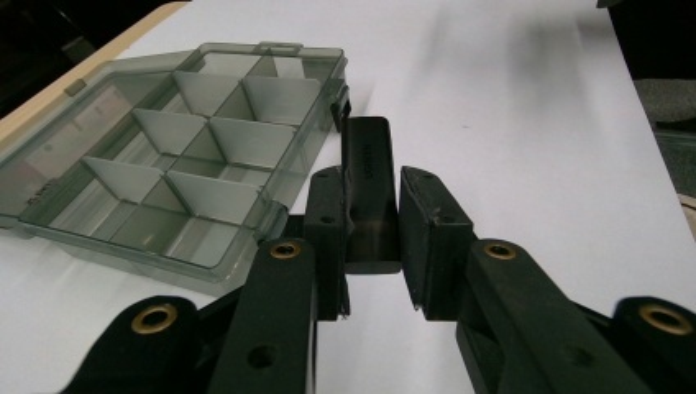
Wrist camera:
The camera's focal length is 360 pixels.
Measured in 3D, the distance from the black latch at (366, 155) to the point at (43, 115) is 352 mm.
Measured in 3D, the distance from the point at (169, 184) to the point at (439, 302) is 175 mm.
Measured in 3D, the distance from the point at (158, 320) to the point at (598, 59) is 375 mm.
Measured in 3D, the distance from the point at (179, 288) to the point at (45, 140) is 211 mm.
